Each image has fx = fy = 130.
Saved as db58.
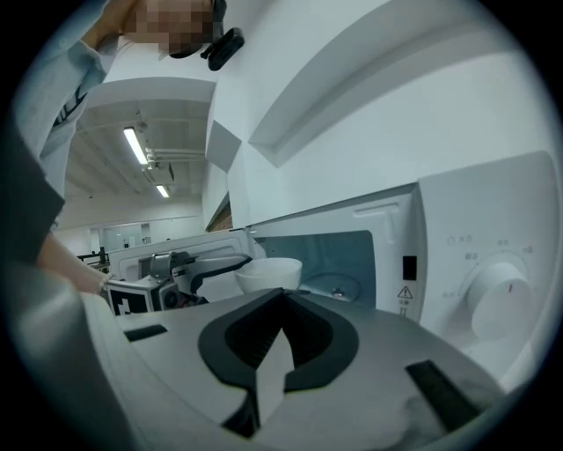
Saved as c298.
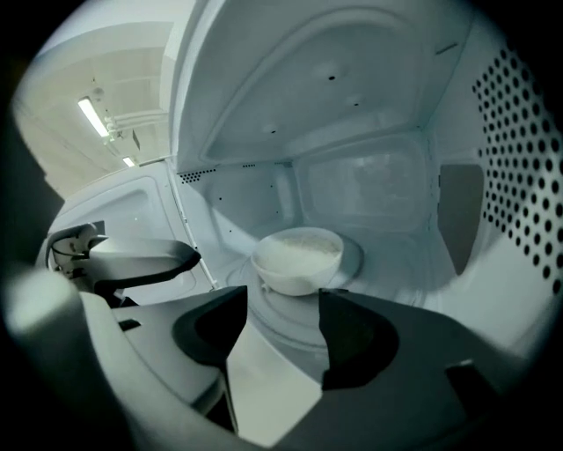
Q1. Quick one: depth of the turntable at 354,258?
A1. 17.7 cm

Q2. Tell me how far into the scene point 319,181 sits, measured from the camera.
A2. 28.7 cm

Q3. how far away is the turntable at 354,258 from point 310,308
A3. 10.5 cm

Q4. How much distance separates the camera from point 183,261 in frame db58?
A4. 15.8 cm

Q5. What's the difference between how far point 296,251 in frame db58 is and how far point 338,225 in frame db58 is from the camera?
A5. 29.2 cm

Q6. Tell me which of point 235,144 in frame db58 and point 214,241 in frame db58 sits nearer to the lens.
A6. point 214,241 in frame db58

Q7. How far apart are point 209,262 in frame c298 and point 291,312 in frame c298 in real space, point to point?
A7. 16.1 cm

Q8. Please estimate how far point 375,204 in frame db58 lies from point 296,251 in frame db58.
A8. 34.4 cm

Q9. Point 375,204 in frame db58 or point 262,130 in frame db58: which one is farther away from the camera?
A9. point 262,130 in frame db58

